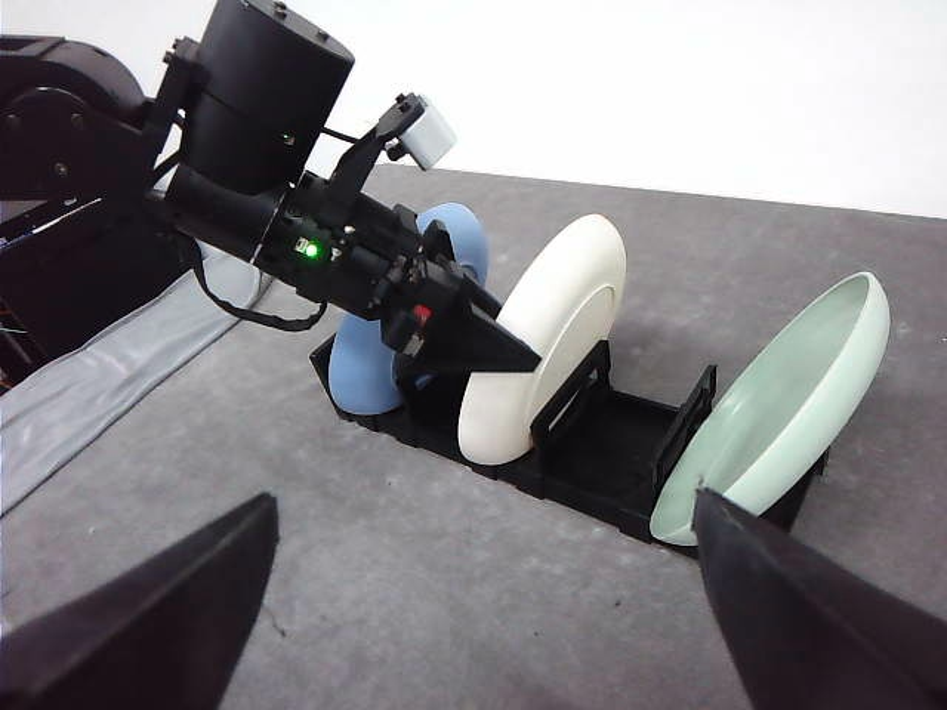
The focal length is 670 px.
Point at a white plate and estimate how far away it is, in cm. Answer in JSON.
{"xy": [564, 302], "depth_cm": 42.9}
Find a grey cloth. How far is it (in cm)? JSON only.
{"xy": [67, 403], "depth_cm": 76.7}
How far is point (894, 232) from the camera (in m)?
0.680
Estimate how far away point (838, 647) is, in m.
0.082
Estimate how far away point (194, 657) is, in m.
0.095
